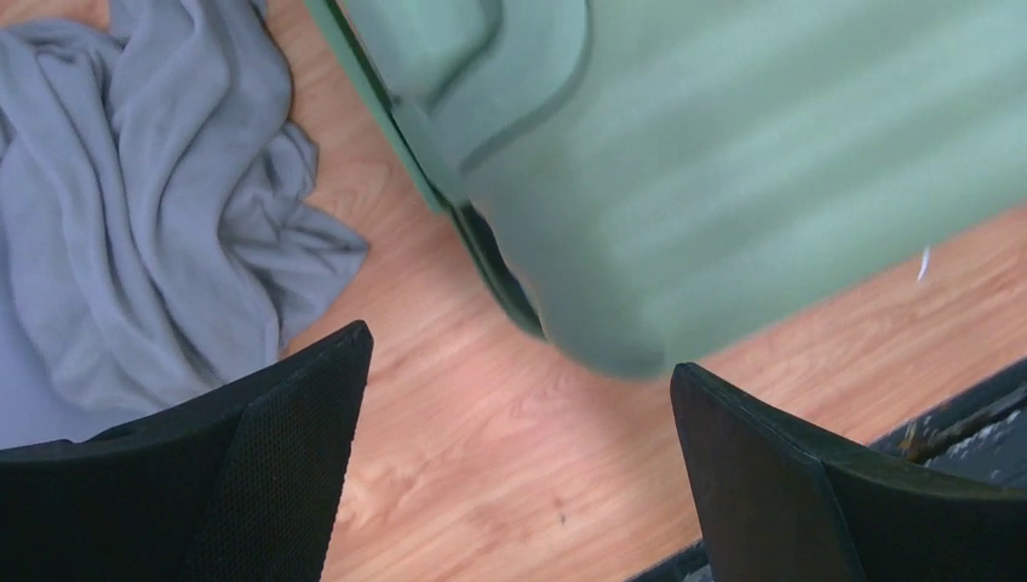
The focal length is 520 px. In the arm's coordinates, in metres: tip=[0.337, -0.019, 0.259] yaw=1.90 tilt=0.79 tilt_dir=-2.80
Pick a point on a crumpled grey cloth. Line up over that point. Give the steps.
Crumpled grey cloth: pixel (145, 218)
Spot straight below the gripper: (525, 315)
Error right in the picture ≈ -0.230 m
Error up in the picture ≈ 0.048 m
Picture right, in the arm's axes = (cos(yaw), sin(yaw)) = (cos(1.90), sin(1.90)) = (-0.323, 0.946)
Picture up, in the arm's axes = (-sin(yaw), cos(yaw)) = (-0.946, -0.323)
Move = error right × picture right + error up × picture up = -0.230 × (-0.323, 0.946) + 0.048 × (-0.946, -0.323) = (0.029, -0.233) m
Goal = tip + move = (0.337, -0.019) + (0.029, -0.233) = (0.366, -0.252) m
Length of the move = √(0.029² + (-0.233)²) = 0.235 m
Lined up before the move (within 0.02 m)? 0.235 ≥ 0.02, so no
